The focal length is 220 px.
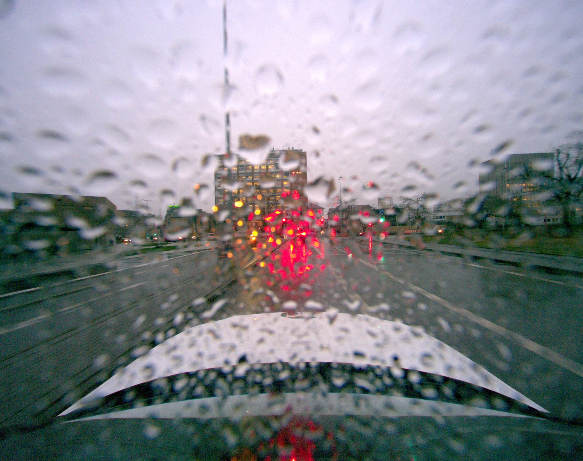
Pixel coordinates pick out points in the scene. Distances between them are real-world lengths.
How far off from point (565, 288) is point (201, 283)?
9.28 m

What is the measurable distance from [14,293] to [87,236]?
82.8 feet

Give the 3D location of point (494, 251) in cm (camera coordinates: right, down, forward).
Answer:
(1125, 123, 1236)

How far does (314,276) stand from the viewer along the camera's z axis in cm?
3423

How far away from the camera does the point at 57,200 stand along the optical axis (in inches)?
1203

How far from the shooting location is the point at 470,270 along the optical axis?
25.9 feet

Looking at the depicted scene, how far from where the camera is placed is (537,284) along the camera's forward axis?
5.94 meters

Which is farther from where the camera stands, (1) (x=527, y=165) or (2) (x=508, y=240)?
(1) (x=527, y=165)

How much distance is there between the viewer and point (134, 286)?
6372 mm

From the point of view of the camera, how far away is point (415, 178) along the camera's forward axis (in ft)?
82.0

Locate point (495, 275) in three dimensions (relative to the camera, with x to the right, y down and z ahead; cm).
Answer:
(645, 148, 704)

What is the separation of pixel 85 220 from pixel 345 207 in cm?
3353

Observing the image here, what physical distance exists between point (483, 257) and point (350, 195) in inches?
703

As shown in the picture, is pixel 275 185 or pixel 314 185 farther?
pixel 314 185

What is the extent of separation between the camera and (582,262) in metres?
8.10

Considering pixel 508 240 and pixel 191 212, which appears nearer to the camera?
pixel 508 240

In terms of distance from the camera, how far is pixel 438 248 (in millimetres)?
14740

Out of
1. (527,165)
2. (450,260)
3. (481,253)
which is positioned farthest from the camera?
(527,165)

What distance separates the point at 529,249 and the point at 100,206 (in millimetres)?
47456

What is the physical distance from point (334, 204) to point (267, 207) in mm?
11433

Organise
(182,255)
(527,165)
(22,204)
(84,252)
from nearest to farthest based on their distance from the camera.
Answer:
(182,255)
(84,252)
(527,165)
(22,204)

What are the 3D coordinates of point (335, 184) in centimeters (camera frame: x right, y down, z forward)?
(670, -744, 3679)

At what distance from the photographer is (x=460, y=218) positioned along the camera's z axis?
76674mm
